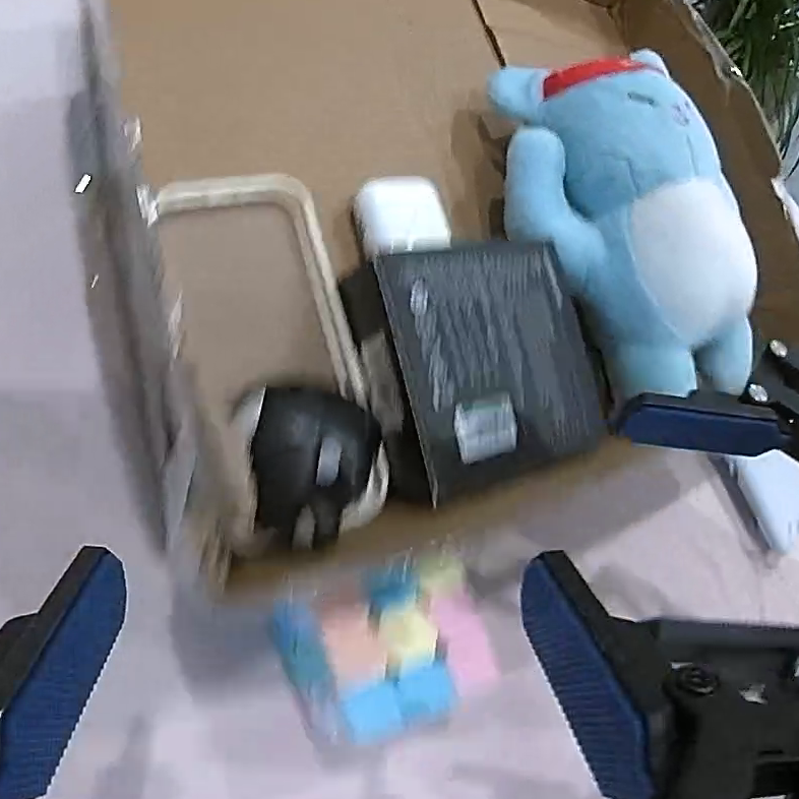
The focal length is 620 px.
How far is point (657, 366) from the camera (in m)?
0.259
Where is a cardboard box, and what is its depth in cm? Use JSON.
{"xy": [313, 13], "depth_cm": 28.7}
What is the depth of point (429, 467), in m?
0.208
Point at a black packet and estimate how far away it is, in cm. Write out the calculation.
Position in the image: (483, 380)
Endpoints: (446, 247), (507, 480)
Size in pixels = sqrt((507 - 446)**2 + (480 - 247)**2) = 241 px
Physical size ~ 9.0 cm
Depth = focal length * physical size / size in pixels = 620 * 9.0 / 241 = 23.2 cm
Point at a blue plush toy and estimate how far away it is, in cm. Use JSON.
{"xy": [613, 156], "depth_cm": 25.1}
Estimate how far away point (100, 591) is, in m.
0.096
